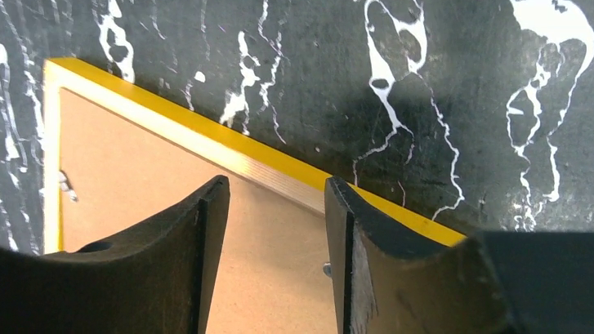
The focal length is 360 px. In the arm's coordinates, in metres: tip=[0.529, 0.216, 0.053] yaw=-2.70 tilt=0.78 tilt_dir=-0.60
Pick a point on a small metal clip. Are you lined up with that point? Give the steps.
Small metal clip: pixel (64, 184)
Going straight down, the gripper lands at: (290, 173)
Gap right in the image ≈ -0.168 m
Gap up in the image ≈ -0.029 m
Image right, in the arm's axes = (cos(yaw), sin(yaw)) = (cos(-2.70), sin(-2.70)) = (-0.904, -0.427)
Image up, in the arm's axes = (-sin(yaw), cos(yaw)) = (0.427, -0.904)
Move = gap right · image right + gap up · image up = -0.168 · (-0.904, -0.427) + (-0.029) · (0.427, -0.904) = (0.139, 0.098) m
Target = tip + move = (0.529, 0.216) + (0.139, 0.098) = (0.668, 0.314) m
Distance to move = √(0.139² + 0.098²) = 0.170 m
Lined up (within 0.02 m)? 0.170 ≥ 0.02, so no
